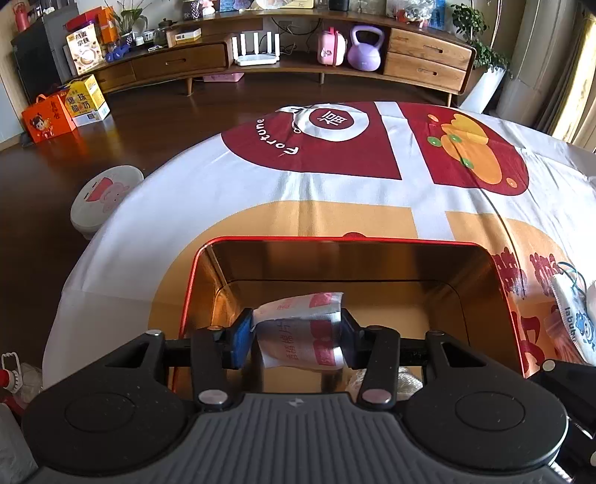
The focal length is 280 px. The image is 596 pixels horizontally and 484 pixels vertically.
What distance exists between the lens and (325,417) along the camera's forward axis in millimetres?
52

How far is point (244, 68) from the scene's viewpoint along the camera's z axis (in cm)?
128.3

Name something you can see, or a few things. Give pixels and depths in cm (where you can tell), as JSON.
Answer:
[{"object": "printed face mask", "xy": [570, 320]}, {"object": "long wooden cabinet", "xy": [425, 48], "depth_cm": 107.0}, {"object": "red tin", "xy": [335, 240], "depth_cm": 15.6}, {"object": "round white stool", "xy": [106, 194], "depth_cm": 69.0}]

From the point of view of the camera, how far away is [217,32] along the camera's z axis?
1150mm

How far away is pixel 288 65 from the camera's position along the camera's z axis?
1297 millimetres

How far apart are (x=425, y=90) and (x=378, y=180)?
1628 millimetres

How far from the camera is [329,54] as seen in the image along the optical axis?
119.0cm

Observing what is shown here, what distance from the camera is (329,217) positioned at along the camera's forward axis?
0.795 feet

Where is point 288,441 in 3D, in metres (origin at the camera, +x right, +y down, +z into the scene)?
(-0.001, 0.038, 0.046)

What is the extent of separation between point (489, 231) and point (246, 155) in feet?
0.895

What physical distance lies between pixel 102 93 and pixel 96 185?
112.0 cm

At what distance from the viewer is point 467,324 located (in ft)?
0.540

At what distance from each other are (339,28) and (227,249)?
1.565 metres

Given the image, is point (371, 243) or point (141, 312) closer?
point (371, 243)

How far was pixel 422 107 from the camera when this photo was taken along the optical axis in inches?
14.99

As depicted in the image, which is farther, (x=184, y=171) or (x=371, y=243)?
(x=184, y=171)

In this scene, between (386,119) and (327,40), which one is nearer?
(386,119)

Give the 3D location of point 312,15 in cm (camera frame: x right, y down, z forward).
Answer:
(8.8, -119.1, 105.7)
